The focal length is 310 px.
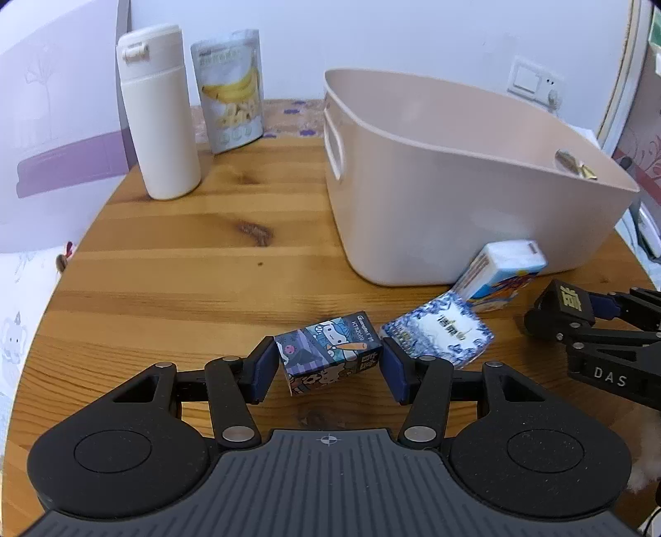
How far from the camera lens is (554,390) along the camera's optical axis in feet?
0.554

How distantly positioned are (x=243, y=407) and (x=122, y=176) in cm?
59.4

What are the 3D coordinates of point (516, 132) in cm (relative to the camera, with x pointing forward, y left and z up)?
(31.8, -24.5, 17.9)

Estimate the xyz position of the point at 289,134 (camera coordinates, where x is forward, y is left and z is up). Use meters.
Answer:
(0.405, 0.056, 0.193)

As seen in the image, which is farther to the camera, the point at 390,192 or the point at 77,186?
the point at 77,186

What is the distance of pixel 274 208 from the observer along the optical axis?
0.929 feet

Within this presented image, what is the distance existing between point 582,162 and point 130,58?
1.530 feet

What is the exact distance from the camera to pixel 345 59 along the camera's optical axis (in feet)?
1.575

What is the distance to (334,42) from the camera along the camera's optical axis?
454mm

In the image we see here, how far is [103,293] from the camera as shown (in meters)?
0.203

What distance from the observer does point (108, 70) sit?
35.0 centimetres

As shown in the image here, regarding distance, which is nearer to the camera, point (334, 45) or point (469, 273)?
point (469, 273)

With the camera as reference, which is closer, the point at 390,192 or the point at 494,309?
the point at 390,192

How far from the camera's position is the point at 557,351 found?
19.1 cm

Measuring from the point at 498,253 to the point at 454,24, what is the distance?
55.0cm

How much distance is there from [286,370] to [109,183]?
0.585 metres

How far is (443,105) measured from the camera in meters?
0.297
